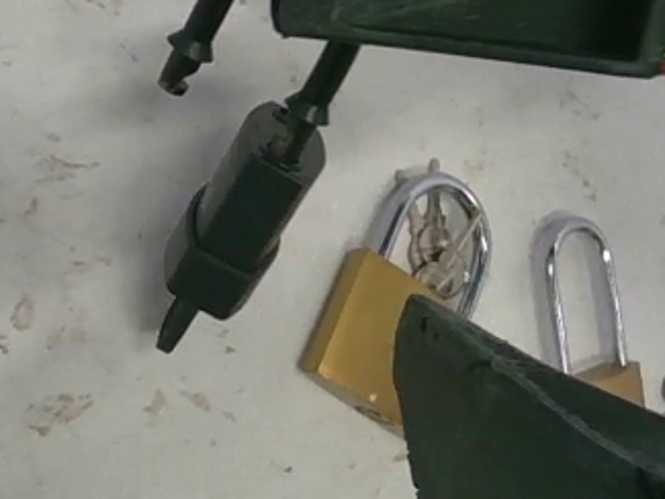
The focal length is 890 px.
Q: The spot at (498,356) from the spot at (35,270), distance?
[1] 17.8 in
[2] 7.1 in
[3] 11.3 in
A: 2
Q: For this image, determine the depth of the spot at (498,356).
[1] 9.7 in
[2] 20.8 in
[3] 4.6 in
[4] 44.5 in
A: 3
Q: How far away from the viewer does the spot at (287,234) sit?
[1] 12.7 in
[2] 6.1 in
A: 1
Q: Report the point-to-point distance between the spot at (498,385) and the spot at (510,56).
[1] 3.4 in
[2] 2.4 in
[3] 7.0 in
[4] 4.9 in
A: 4
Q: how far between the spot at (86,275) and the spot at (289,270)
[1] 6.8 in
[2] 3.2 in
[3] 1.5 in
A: 2
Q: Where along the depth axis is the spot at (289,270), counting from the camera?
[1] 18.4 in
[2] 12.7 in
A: 2
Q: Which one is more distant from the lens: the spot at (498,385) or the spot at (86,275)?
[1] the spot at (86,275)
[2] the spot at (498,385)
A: 1
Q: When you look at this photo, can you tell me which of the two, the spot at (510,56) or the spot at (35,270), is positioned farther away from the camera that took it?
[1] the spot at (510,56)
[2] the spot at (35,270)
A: 2
